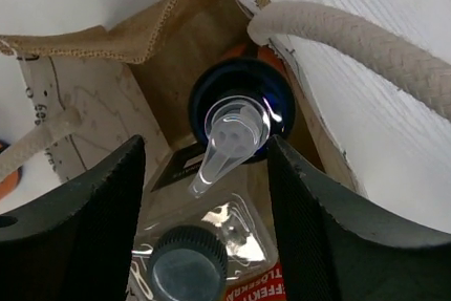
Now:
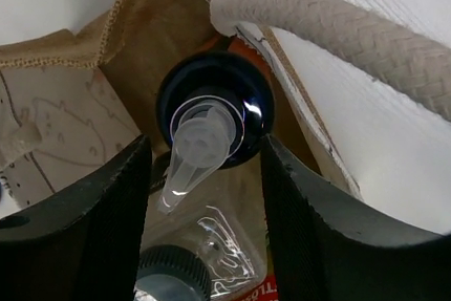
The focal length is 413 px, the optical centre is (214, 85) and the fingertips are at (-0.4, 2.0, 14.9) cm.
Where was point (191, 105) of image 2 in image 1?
[224, 103]
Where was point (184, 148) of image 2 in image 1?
[219, 139]
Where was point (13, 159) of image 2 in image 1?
[57, 139]
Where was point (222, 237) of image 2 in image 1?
[242, 222]
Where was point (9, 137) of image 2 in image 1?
[56, 119]
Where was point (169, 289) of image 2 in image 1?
[192, 263]
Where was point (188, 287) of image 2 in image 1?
[209, 263]
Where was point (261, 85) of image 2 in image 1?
[285, 90]
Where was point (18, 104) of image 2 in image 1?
[63, 90]
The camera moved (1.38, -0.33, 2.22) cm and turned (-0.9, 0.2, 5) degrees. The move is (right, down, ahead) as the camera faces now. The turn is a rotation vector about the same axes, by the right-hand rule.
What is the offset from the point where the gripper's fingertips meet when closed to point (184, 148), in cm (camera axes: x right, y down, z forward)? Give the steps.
Match in image 1: (219, 139)
Lens distortion: small
Corrected for the turn = (219, 139) rotated by (0.9, -0.2, -5) degrees = (222, 132)
Disparity in x = 222 − 184 = 38 px
Pixels from centre = 222 − 214 = 8 px
Depth = (focal length × move right − pixels from centre × move ahead) / disparity = (413 × 1.38 − 8 × 2.22) / 38 = (569.94 − 17.76) / 38 = 552.18 / 38 = 14.5 cm
Right of the camera = (x − centre x) × depth / focal length = (184 − 214) × 14.5 / 413 = -1.1 cm
Down from the camera = (y − centre y) × depth / focal length = (148 − 85) × 14.5 / 413 = 2.2 cm
From the fingertips = (right, down, depth) − fingertips = (-1.1, 2.2, 14.5) − (-0.4, 2.0, 14.9) = (-0.7, 0.2, -0.4) cm
Is that point where the fingertips would close? yes
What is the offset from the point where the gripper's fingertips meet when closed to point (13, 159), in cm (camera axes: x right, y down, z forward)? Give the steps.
Match in image 1: (57, 139)
Lens distortion: small
Corrected for the turn = (57, 139) rotated by (0.9, -0.2, -5) degrees = (61, 146)
Disparity in x = 61 − 13 = 48 px
Pixels from centre = 61 − 214 = -153 px
Depth = (focal length × move right − pixels from centre × move ahead) / disparity = (413 × 1.38 − (-153) × 2.22) / 48 = (569.94 − (-339.66)) / 48 = 909.6 / 48 = 18.9 cm
Right of the camera ≈ -9.4 cm
Down from the camera ≈ 3.5 cm
From the fingertips = (right, down, depth) − fingertips = (-9.4, 3.5, 18.9) − (-0.4, 2.0, 14.9) = (-9.0, 1.5, 4.0) cm
Is that point where the fingertips would close? no
